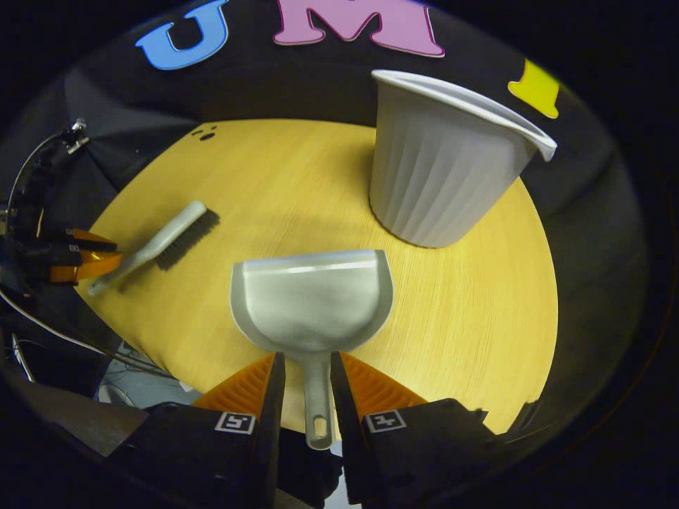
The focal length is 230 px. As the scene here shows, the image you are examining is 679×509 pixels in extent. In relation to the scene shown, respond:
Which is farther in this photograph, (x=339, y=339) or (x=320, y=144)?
(x=320, y=144)

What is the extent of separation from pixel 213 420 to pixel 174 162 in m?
0.667

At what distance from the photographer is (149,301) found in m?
0.245

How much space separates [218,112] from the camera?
1.752 ft

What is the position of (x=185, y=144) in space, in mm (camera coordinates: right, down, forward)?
(-463, -405, 508)

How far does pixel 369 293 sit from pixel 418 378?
5.63 inches

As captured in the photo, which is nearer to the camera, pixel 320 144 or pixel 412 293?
pixel 412 293

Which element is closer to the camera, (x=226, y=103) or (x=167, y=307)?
(x=167, y=307)

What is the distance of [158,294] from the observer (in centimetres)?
25.4

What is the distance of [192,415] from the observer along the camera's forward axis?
2.08 inches

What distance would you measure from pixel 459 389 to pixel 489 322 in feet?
0.391

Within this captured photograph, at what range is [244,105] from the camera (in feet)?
1.658

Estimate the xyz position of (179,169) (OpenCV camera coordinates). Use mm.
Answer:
(-388, -250, 422)

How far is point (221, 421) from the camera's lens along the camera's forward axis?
2.14 inches

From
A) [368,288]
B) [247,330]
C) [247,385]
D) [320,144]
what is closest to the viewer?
[247,385]

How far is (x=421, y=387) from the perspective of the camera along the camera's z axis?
225mm

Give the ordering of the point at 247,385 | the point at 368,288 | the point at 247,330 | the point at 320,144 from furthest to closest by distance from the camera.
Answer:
the point at 320,144 → the point at 368,288 → the point at 247,330 → the point at 247,385

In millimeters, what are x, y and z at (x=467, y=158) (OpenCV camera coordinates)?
(118, -96, 162)

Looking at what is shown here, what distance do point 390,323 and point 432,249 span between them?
14.7 centimetres

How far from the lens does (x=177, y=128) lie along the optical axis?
587 millimetres

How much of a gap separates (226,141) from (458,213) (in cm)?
59.4

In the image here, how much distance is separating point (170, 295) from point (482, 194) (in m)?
0.425

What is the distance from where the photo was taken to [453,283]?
30.4 centimetres
